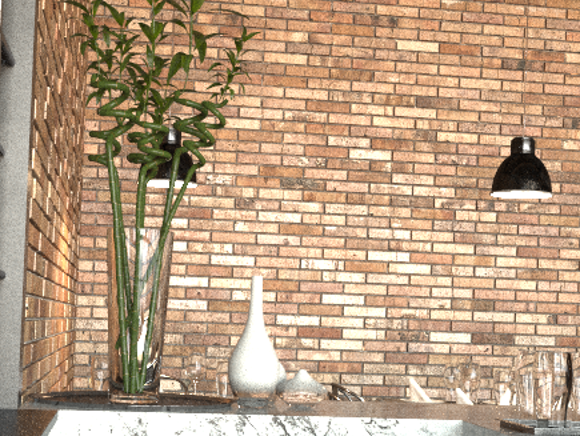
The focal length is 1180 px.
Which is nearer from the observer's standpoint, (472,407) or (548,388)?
(548,388)

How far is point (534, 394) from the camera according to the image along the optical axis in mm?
3044

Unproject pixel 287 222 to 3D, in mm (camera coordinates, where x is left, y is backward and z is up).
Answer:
(16, -7516, -28)

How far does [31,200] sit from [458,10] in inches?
192

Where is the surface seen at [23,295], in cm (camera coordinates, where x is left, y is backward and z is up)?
(72, -320, -21)

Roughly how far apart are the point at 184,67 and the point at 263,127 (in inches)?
157

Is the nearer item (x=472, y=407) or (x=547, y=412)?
(x=547, y=412)

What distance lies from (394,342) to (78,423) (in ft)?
15.0

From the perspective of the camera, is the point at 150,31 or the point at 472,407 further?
the point at 472,407

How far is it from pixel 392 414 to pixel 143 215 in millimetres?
986

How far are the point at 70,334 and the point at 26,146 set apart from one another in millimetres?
3353

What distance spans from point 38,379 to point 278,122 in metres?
3.60

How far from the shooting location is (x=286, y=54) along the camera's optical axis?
25.0ft

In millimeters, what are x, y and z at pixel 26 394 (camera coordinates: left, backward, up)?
(795, -3552, -531)

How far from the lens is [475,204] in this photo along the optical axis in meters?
7.70

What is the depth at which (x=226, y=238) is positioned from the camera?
746 cm

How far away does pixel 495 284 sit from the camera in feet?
25.2

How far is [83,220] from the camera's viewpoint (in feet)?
24.1

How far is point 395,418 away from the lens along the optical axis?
10.8ft

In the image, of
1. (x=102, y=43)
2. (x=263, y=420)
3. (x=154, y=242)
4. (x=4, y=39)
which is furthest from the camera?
(x=102, y=43)

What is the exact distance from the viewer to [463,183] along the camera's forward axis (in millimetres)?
7704

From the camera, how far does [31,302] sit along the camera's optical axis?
3587 mm

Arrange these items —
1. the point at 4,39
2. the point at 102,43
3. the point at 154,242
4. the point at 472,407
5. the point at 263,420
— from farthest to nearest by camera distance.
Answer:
the point at 102,43 → the point at 472,407 → the point at 154,242 → the point at 263,420 → the point at 4,39
